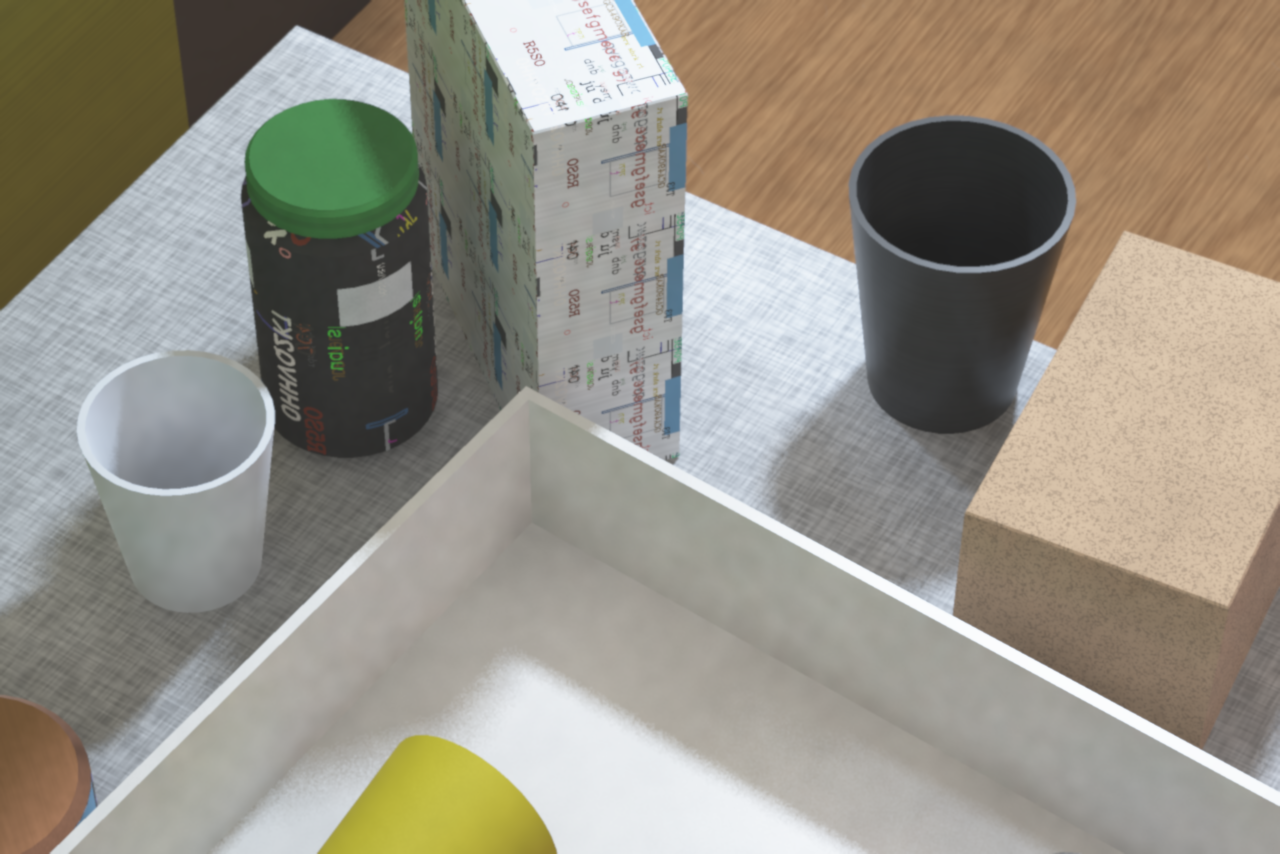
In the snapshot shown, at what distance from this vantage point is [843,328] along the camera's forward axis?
141.6 centimetres

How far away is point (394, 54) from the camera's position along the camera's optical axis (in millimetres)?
2916

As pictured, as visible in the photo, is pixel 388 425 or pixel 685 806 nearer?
pixel 685 806

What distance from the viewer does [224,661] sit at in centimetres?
129.4

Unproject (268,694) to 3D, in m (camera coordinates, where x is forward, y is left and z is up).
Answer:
(1.214, 0.134, -0.096)

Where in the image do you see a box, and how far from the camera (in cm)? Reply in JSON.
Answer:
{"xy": [1140, 492], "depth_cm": 123.2}

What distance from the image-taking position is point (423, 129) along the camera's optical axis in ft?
4.526

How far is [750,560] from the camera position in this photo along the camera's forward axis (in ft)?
4.141

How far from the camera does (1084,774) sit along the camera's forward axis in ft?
3.995

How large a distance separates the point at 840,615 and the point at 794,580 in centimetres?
2.2

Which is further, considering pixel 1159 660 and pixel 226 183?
pixel 226 183

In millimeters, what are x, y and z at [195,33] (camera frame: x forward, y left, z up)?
(2719, 359, 317)

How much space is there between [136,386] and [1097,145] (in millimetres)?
1672

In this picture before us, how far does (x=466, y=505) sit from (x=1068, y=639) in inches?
9.15

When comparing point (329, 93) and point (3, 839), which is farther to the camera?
point (329, 93)

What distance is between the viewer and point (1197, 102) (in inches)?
113.44

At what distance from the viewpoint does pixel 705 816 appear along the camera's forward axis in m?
1.243

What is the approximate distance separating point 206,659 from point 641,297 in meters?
0.217
